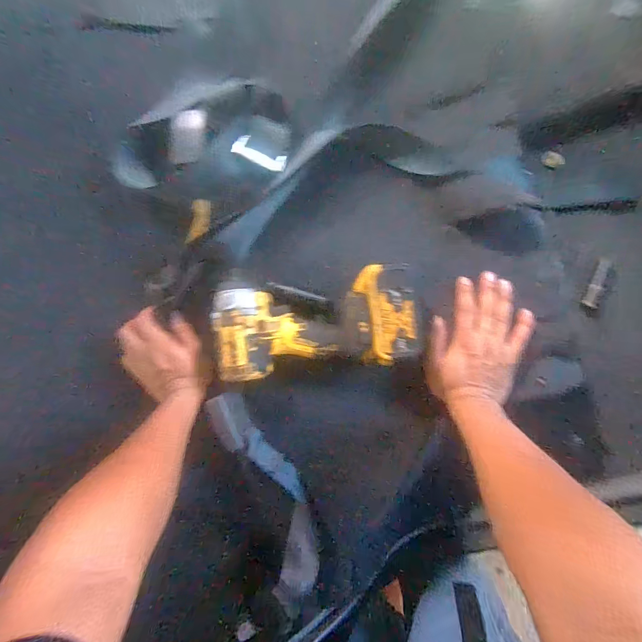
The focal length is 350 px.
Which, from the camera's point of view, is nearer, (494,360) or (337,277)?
(494,360)

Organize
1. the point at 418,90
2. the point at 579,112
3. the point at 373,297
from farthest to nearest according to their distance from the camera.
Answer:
the point at 579,112
the point at 418,90
the point at 373,297

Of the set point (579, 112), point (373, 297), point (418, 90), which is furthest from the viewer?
point (579, 112)

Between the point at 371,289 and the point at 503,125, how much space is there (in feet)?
0.855

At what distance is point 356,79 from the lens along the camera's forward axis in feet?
1.407

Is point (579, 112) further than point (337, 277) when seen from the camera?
Yes

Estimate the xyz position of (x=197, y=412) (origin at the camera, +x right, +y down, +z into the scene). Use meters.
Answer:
(-0.154, 0.114, 0.438)

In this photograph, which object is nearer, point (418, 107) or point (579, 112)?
point (418, 107)

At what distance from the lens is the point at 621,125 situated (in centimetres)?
54.0

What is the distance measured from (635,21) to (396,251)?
19.32 inches

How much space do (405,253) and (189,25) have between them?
389 mm

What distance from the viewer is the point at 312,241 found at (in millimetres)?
461

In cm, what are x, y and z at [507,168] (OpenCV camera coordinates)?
(22.5, -18.4, 42.5)

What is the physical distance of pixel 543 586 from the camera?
224 millimetres

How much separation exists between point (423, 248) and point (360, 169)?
129 millimetres

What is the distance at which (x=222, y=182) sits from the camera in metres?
0.441

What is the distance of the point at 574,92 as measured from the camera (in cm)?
54.7

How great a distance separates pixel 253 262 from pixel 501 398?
34.5 cm

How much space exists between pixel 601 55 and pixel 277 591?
0.862m

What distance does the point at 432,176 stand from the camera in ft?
1.438

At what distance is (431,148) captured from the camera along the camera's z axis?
1.424ft

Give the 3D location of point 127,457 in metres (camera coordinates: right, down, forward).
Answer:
(-0.180, 0.127, 0.327)

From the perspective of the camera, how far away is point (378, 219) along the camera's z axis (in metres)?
0.460
